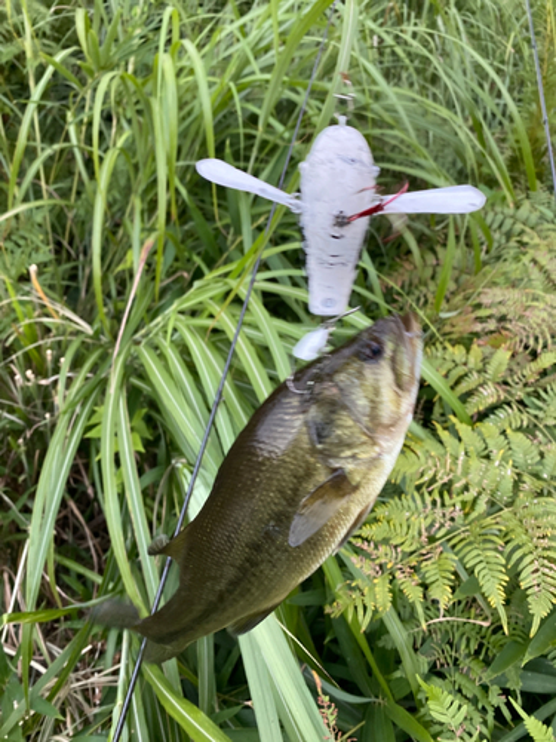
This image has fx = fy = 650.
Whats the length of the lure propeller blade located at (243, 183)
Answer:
About 4.3 centimeters
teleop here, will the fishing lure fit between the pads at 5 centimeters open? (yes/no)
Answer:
No
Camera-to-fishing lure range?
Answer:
About 27.3 centimeters
